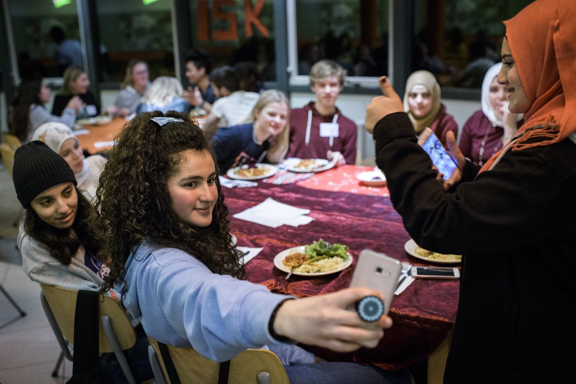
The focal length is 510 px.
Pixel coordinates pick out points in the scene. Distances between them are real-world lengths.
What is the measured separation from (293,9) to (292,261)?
509 cm

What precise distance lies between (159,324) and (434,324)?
0.88 m

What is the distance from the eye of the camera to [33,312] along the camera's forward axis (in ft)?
11.4

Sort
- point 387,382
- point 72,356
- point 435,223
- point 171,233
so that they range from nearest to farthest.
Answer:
1. point 435,223
2. point 171,233
3. point 387,382
4. point 72,356

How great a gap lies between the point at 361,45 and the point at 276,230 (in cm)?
420

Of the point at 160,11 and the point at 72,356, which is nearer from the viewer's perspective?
the point at 72,356

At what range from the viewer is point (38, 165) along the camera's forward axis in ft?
6.61

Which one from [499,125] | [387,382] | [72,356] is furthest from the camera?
[499,125]

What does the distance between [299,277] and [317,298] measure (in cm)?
114

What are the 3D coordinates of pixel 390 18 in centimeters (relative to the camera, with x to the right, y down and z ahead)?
(111, -188, 554)

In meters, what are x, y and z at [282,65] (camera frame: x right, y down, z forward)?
(-0.07, -1.63, 6.57)

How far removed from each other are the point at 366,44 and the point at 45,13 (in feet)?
20.4

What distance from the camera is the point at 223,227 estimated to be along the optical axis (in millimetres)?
1625

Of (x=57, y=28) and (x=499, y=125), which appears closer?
(x=499, y=125)

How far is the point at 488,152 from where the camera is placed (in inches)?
152

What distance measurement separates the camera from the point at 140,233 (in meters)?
1.36

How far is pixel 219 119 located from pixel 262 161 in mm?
1432

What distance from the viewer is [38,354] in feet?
9.77

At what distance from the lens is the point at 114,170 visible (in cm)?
145

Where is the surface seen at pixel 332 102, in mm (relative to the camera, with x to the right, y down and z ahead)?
(373, -753, 4301)

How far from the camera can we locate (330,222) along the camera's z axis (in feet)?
8.30

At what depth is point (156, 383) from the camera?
1.85 m

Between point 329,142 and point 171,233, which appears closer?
point 171,233
